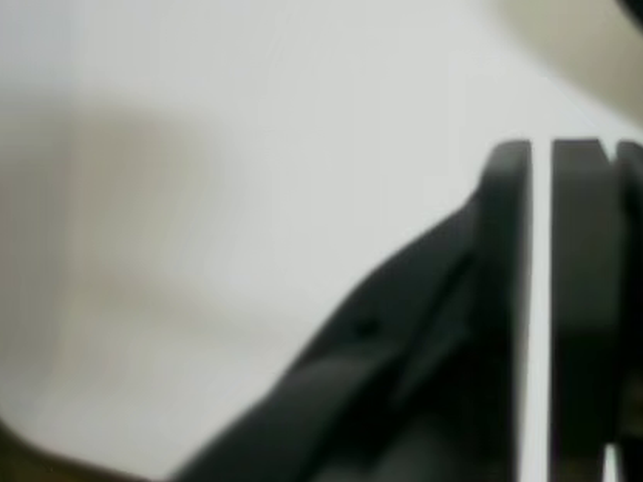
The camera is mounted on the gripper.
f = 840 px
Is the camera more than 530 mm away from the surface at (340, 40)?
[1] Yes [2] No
2
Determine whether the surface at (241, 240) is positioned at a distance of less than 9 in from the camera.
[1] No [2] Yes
1
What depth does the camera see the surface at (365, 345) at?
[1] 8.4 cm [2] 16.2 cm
1
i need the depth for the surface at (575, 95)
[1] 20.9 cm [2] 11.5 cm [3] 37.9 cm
1
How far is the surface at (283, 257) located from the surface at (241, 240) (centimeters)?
1.6 cm.
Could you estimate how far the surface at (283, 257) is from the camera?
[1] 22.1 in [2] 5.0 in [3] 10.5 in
3
